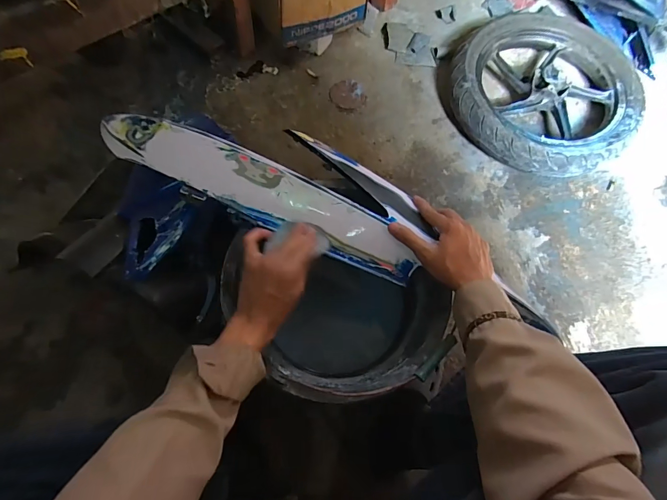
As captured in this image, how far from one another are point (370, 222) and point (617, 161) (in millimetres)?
820

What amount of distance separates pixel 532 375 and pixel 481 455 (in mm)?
96

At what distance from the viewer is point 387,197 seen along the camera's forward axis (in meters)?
0.567

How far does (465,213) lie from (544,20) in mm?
623

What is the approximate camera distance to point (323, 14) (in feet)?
2.963

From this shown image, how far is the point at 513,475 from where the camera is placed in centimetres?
32.3

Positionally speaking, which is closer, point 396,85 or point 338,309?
point 338,309

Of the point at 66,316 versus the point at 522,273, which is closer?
the point at 66,316

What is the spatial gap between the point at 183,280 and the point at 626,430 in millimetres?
656

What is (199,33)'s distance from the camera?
40.93 inches

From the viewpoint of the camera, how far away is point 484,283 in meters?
0.450

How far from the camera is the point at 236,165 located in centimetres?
55.4

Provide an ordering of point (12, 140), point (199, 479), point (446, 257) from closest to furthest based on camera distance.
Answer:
point (199, 479)
point (446, 257)
point (12, 140)

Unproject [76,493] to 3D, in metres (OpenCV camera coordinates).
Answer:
(-0.210, 0.198, 0.303)

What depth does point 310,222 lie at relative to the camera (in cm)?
53.2

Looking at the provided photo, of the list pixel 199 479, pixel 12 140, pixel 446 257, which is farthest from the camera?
pixel 12 140

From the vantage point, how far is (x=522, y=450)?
12.89 inches

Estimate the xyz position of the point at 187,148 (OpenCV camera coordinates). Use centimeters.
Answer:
(-22.5, -15.6, 57.2)

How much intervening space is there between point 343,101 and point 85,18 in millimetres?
561

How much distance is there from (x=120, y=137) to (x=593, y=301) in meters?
0.998

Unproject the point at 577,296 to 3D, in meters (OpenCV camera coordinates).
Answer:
(0.536, 0.102, 0.818)

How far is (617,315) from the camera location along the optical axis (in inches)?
31.97

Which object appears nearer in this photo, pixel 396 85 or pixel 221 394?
pixel 221 394
